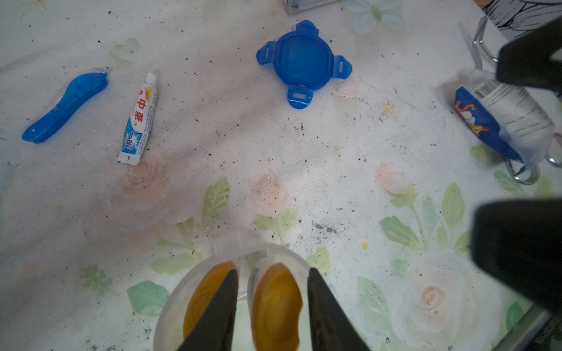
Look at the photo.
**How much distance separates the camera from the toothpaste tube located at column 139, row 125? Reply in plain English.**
23.2 cm, roughly.

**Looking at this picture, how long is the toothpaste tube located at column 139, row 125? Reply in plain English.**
10.5 cm, roughly.

